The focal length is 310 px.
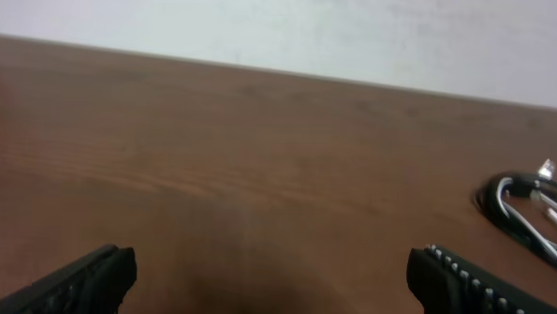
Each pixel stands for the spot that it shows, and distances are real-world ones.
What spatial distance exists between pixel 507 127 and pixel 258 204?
0.501 metres

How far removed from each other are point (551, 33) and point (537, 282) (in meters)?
0.497

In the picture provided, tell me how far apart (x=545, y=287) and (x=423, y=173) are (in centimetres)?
16.3

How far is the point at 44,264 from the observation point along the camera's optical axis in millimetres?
236

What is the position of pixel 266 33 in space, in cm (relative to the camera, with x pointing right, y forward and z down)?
(-2.3, 55.3, -22.6)

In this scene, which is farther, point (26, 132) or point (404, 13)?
point (404, 13)

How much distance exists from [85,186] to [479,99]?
2.321 ft

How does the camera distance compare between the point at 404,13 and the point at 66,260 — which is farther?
the point at 404,13

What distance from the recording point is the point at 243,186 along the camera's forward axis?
1.105ft

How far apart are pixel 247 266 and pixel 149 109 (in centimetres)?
28.4

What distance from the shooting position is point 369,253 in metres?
0.291

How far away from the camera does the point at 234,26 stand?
1.795ft

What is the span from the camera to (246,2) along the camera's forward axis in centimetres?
52.3

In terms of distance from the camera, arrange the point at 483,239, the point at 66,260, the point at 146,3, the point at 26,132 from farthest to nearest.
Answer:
the point at 146,3, the point at 26,132, the point at 483,239, the point at 66,260

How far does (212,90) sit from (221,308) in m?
0.358

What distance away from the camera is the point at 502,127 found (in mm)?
542

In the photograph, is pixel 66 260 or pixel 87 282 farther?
pixel 66 260

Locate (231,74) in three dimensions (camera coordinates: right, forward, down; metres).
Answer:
(-0.087, 0.560, -0.152)

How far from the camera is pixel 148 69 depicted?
52.7 centimetres

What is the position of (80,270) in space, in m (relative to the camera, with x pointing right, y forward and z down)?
(-0.048, 0.073, 0.028)

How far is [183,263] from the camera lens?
25.5 centimetres

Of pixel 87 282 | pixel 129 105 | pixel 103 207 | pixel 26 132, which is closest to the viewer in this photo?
pixel 87 282

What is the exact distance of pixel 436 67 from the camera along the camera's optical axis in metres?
0.590
